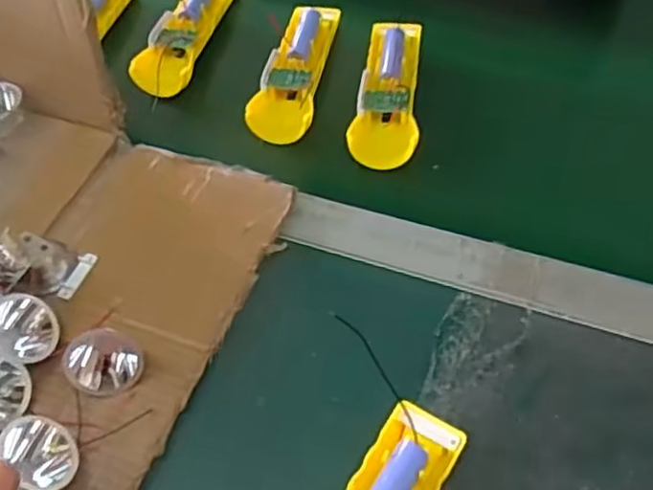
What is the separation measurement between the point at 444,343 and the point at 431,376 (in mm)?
24

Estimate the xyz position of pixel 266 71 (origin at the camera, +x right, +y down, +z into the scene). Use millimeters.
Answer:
(-49, -141, 552)

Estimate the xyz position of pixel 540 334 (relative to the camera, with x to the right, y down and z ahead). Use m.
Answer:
(0.132, 0.055, 0.419)

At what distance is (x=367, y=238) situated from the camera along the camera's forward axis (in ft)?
1.551

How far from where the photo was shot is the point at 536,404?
1.292 ft

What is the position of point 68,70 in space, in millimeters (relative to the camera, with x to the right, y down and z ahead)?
(-191, -129, 503)

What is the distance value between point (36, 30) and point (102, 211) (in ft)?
0.455

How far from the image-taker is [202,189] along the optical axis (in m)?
0.501

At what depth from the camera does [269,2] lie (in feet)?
2.555

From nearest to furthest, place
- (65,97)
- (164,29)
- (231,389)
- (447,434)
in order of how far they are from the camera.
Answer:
(447,434)
(231,389)
(65,97)
(164,29)

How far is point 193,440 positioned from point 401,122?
0.916 feet

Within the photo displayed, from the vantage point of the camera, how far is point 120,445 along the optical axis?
0.388 m

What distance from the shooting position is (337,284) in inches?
17.90

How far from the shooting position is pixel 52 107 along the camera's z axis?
1.746 ft

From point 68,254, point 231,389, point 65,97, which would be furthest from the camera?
point 65,97

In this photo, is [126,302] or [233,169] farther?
[233,169]

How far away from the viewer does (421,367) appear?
416 mm

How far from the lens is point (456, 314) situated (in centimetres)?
43.4

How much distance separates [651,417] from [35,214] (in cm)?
42.4

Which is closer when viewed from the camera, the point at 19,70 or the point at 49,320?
the point at 49,320

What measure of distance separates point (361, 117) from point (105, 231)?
0.682 feet

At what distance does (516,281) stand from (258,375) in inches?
6.94

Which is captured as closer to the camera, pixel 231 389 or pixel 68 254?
pixel 231 389
